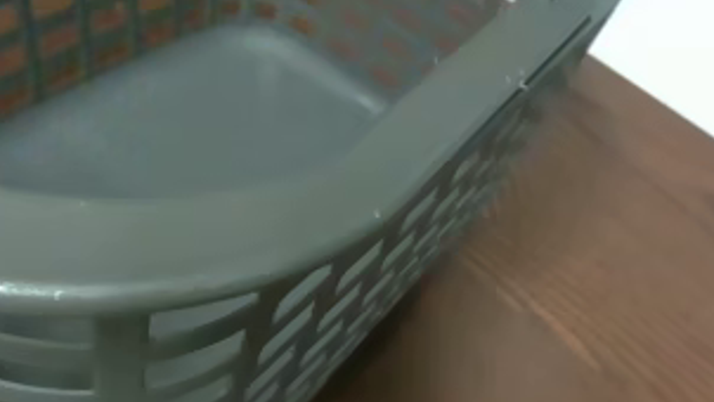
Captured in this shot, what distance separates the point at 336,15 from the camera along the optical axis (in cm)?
53.5

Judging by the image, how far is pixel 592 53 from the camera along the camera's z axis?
75.9cm

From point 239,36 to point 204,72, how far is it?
0.043 metres

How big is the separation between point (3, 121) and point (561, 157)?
399 millimetres

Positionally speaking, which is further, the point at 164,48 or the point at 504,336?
the point at 164,48

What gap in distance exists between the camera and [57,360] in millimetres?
154

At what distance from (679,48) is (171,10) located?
1.506 feet

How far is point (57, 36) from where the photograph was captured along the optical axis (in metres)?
0.449

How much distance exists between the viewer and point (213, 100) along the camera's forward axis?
1.695 ft

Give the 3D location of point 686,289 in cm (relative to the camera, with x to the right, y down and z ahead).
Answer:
(24.9, 6.6, 54.9)

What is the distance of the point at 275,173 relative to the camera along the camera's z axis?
485 millimetres

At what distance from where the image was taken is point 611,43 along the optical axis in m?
0.745

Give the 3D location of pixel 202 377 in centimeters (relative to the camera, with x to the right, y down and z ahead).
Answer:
(-3.5, 4.1, 18.0)

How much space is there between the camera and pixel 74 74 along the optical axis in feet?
1.555

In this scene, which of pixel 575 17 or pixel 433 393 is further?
pixel 433 393

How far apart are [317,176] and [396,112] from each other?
27 mm

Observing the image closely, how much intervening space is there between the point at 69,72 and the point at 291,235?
39.1 cm

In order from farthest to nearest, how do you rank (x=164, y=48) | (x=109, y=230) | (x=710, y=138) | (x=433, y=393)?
1. (x=710, y=138)
2. (x=164, y=48)
3. (x=433, y=393)
4. (x=109, y=230)

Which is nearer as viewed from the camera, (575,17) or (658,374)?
(575,17)

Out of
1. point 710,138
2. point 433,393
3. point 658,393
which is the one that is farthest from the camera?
point 710,138

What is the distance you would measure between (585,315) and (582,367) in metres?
0.044

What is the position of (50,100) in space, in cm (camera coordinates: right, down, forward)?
(-17.1, -5.5, 47.2)

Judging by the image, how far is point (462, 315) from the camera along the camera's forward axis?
48.1 cm
